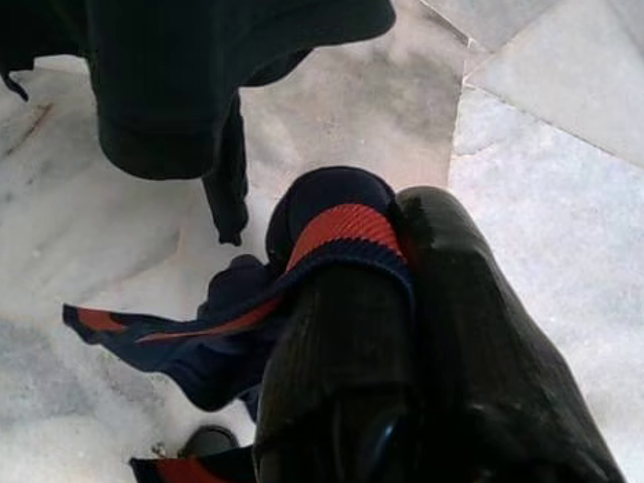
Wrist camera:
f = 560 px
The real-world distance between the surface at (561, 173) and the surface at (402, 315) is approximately 72.2 centimeters.
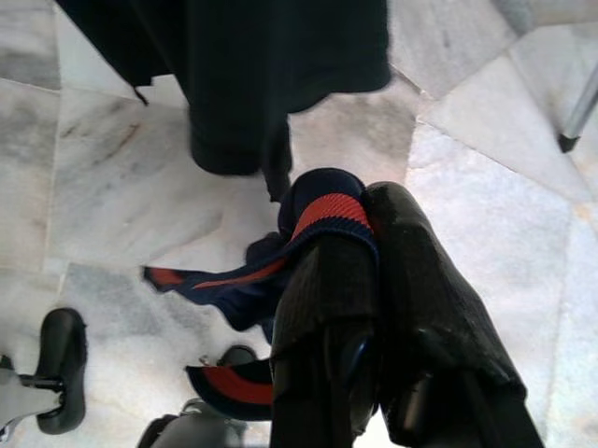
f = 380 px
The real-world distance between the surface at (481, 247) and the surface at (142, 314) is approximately 61.0 centimeters.
